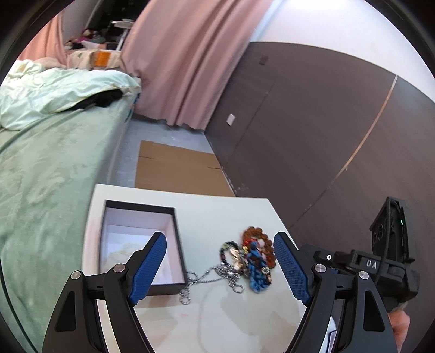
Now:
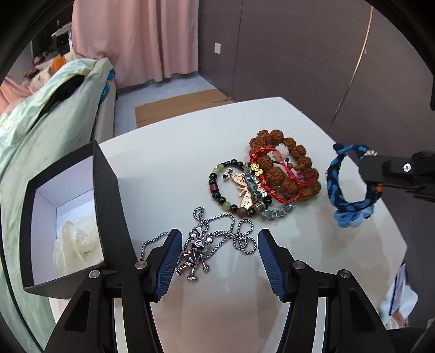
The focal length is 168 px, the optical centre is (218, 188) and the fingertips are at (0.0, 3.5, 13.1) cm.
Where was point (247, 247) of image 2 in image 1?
[237, 288]
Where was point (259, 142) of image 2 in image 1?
[249, 234]
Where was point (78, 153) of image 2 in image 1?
[155, 206]
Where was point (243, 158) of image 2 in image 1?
[237, 241]
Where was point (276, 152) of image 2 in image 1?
[257, 242]
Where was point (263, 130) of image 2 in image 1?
[252, 226]
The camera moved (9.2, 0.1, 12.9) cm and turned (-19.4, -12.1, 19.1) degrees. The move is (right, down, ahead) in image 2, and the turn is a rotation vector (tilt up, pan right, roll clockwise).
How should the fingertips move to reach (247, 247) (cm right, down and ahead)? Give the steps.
In image 1: (237, 288)
Lens distortion: too large to triangulate
Depth by eye: about 13.4 cm
Right of the camera: about 2.4 cm
Down from the camera: about 4.9 cm
Offset = (right, down, depth) - fingertips = (2.4, 4.9, 13.4) - (0.0, 3.5, 13.1) = (2.4, 1.4, 0.3) cm
Between the fingers? maybe
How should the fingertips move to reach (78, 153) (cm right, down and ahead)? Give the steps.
In image 1: (155, 206)
Lens distortion: too large to triangulate
Depth by eye: about 11.4 cm
Right of the camera: about -13.3 cm
Down from the camera: about -3.4 cm
Offset = (right, down, depth) - fingertips = (-13.3, -3.4, 11.4) - (0.0, 3.5, 13.1) = (-13.3, -6.9, -1.7) cm
Between the fingers? no
